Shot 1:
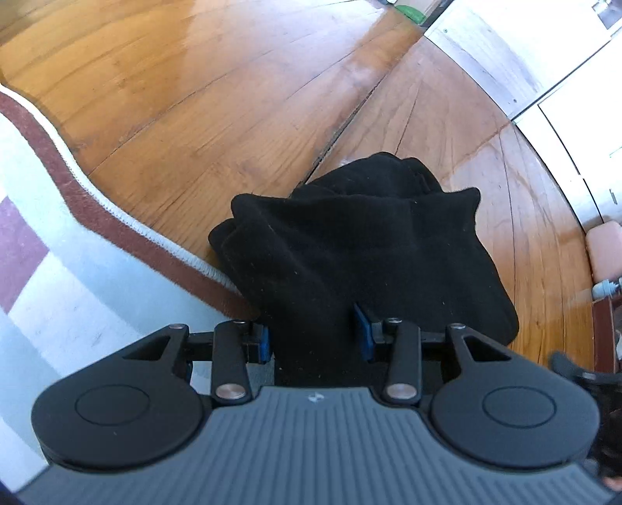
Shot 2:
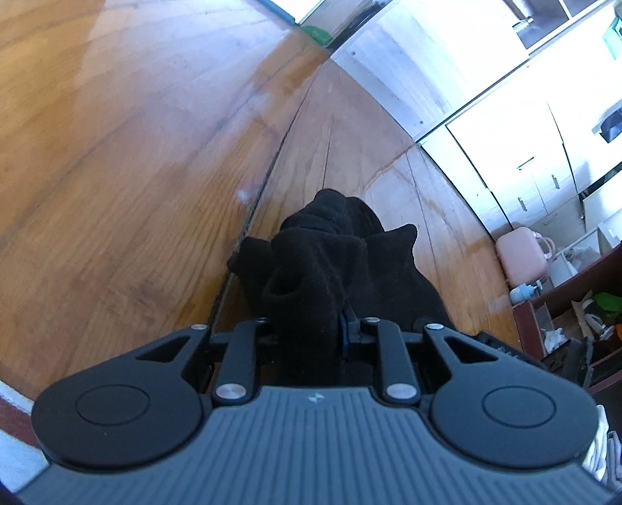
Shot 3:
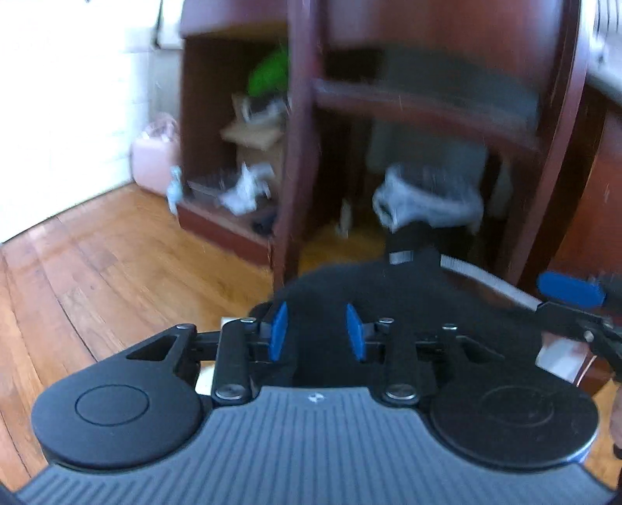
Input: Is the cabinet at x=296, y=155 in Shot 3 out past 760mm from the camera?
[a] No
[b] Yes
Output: a
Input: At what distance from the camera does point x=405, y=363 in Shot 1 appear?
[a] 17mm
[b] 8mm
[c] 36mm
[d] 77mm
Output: d
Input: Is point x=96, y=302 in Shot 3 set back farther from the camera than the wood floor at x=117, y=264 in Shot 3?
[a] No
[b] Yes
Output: a
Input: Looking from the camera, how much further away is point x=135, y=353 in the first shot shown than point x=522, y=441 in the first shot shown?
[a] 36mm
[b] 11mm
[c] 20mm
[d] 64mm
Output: a
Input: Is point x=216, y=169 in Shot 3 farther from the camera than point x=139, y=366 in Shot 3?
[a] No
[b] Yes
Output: b
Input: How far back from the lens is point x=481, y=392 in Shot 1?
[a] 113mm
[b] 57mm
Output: b
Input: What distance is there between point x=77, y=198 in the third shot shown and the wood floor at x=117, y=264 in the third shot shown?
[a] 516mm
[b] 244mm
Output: a
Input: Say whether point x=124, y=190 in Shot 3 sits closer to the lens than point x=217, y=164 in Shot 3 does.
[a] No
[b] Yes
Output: a
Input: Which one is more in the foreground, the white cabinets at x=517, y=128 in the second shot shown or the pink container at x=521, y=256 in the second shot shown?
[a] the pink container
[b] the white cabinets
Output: b
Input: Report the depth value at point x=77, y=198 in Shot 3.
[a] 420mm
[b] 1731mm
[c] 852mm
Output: c
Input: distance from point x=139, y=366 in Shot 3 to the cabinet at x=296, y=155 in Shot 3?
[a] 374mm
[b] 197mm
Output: a
